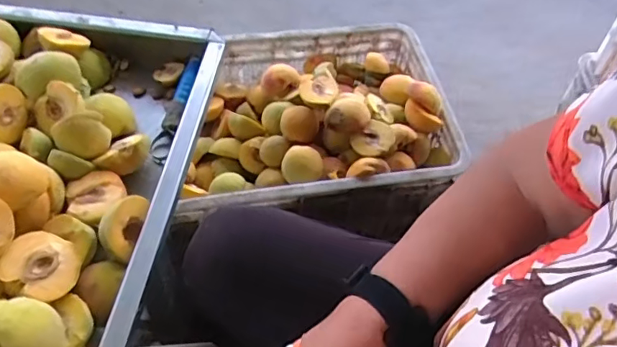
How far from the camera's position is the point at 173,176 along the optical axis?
0.52 meters

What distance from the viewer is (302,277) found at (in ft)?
1.45

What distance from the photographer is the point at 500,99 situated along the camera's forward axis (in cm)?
115.8

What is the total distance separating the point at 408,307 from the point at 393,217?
47.4 centimetres

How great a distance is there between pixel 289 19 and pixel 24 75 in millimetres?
825

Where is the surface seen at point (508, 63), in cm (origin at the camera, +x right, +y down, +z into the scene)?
(46.2, -25.4, 121.5)

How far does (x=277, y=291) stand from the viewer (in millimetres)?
438

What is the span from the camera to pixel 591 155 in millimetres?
312

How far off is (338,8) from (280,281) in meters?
0.97

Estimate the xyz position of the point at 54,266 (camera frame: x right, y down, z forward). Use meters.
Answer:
(-0.224, 0.082, 0.462)

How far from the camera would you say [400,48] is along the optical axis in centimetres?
90.7

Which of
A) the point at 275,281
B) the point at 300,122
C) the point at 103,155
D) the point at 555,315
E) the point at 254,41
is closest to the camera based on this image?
the point at 555,315

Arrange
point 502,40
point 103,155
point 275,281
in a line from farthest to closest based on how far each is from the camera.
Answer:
point 502,40, point 103,155, point 275,281

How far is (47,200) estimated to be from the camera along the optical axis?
505 millimetres

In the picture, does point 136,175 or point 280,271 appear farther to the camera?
point 136,175

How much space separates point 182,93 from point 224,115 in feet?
0.74

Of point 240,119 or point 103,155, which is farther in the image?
point 240,119

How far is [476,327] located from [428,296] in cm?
5.5

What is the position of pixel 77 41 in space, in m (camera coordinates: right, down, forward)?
(-0.271, -0.155, 0.615)

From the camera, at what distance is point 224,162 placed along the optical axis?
31.68 inches

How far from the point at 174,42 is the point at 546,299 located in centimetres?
52.5

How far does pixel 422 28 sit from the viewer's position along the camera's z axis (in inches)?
47.77

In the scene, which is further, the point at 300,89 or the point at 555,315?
the point at 300,89
